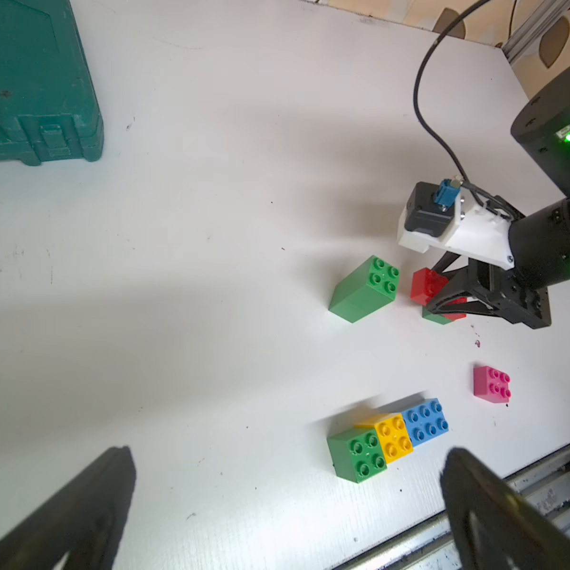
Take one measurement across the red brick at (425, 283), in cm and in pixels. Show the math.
True span ≈ 4.0 cm
Opposite edges: (411, 299), (436, 272)
Span in pixels = √((436 − 411)² + (299 − 272)²) = 37 px
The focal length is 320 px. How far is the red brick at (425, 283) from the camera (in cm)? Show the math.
Distance = focal length × true span ÷ span in pixels = 320 × 4.0 ÷ 37 = 34.6 cm
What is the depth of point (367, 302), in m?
0.308
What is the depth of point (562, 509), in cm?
35.4
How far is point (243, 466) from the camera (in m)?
0.268
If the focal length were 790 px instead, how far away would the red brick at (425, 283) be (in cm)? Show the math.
Distance = focal length × true span ÷ span in pixels = 790 × 4.0 ÷ 37 = 85.4 cm
